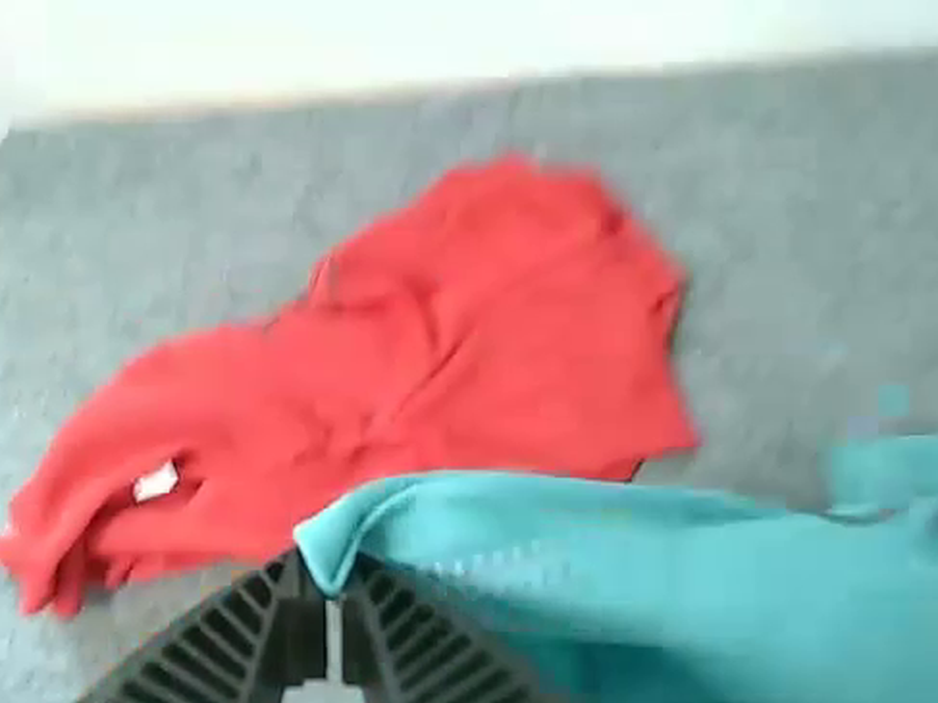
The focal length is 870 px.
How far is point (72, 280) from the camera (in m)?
0.504
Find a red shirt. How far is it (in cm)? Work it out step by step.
Location: (405, 397)
Endpoints: (51, 444), (683, 288)
Apparent size = √((683 - 51)² + (444 - 288)²) = 651 px
Physical size ≈ 28.0 cm
Depth = focal length × physical size / apparent size = 870 × 28.0 / 651 = 37.4 cm
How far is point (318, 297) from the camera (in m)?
0.405
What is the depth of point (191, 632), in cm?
10.8
